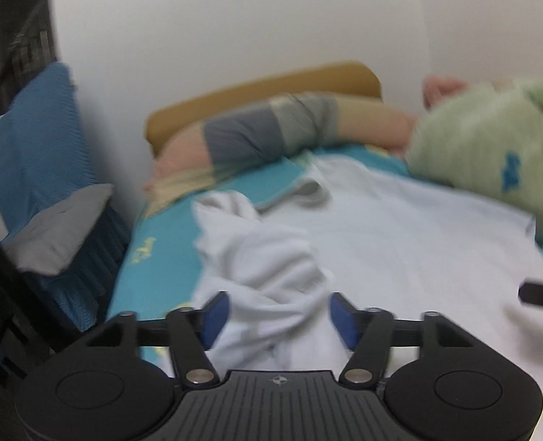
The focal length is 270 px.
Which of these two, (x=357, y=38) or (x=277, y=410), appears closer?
(x=277, y=410)

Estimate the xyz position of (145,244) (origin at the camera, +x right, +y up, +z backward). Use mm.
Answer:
(-215, -39, -423)

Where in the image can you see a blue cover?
(31, 154)

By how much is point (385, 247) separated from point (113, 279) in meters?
0.810

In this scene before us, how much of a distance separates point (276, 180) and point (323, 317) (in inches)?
13.09

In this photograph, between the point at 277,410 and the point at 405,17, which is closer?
the point at 277,410

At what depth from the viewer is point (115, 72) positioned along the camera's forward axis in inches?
30.46

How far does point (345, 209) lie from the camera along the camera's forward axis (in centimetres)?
36.4

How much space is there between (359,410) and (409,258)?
248mm

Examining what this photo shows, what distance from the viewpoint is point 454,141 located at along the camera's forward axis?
30.8 centimetres

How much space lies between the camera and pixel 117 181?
3.185ft

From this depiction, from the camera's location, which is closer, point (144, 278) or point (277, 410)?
point (277, 410)

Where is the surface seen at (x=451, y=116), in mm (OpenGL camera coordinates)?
(266, 160, -316)

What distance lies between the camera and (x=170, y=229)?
1.433 feet

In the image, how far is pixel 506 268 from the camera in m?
0.200

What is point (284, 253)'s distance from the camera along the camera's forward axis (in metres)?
0.216

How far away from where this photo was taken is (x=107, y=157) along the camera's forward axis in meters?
0.920

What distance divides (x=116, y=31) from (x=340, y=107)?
0.874 meters
